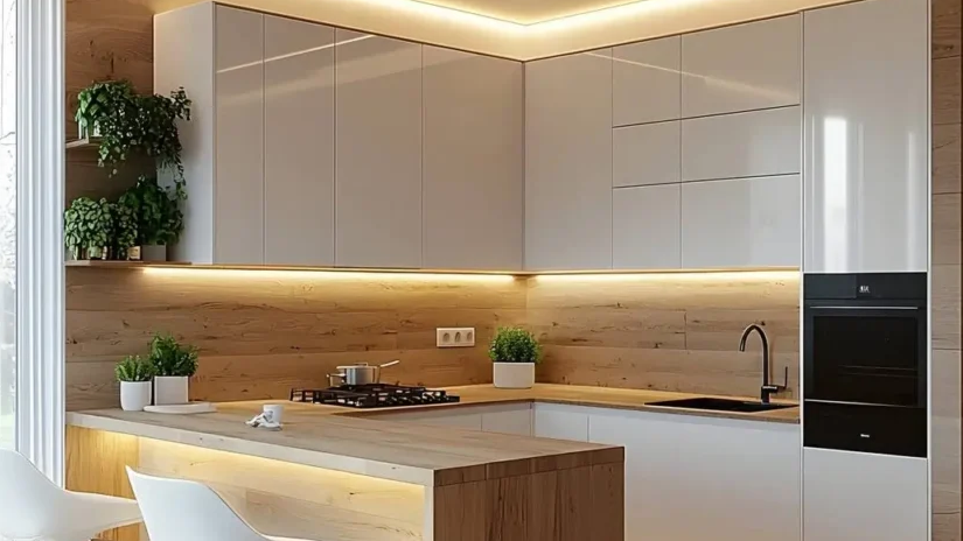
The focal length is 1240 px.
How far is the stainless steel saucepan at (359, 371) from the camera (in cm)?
528.1
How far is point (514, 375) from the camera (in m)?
5.863
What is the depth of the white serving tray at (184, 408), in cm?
448.4
